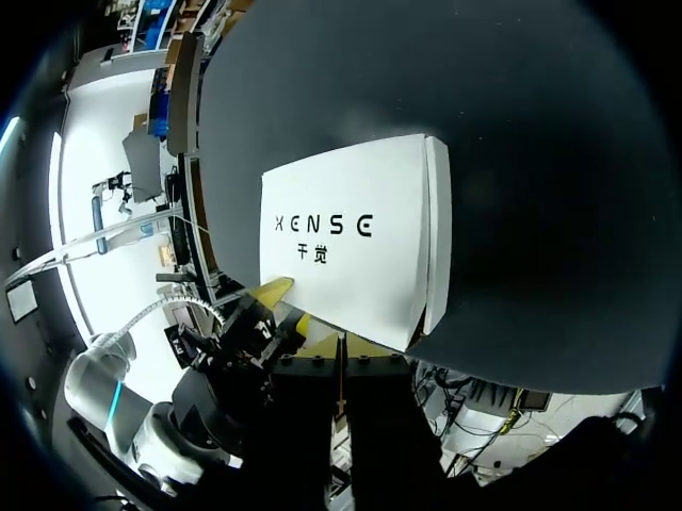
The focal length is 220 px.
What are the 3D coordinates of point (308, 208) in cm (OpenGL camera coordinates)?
(-3.0, 4.1, -18.6)

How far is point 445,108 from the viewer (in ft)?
0.427

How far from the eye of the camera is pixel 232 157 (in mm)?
371

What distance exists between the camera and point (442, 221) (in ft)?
0.450

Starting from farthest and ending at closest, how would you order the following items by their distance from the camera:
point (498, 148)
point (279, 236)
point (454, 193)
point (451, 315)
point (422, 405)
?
point (422, 405)
point (279, 236)
point (451, 315)
point (454, 193)
point (498, 148)

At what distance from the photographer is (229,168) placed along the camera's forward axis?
0.391m

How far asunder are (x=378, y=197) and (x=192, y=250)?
1310 mm

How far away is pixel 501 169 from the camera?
0.119 meters

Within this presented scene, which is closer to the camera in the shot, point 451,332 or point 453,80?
point 453,80

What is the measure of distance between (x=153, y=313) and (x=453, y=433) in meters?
3.491

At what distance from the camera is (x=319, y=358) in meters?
0.082

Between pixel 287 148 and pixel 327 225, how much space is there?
6.04 inches

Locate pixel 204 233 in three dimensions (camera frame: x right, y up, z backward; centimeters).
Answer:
(-84.0, 13.6, -116.1)

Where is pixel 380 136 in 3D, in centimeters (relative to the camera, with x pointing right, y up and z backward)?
(3.2, 10.4, -17.4)

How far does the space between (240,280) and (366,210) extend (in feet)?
1.425

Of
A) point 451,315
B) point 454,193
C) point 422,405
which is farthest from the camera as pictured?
point 422,405

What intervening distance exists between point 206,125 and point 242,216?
35.8cm

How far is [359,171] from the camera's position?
0.148 m

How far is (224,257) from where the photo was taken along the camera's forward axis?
531 millimetres

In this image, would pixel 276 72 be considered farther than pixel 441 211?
Yes

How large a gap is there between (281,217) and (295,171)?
0.159ft

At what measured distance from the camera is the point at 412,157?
12.3 centimetres

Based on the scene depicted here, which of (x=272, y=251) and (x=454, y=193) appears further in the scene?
(x=272, y=251)
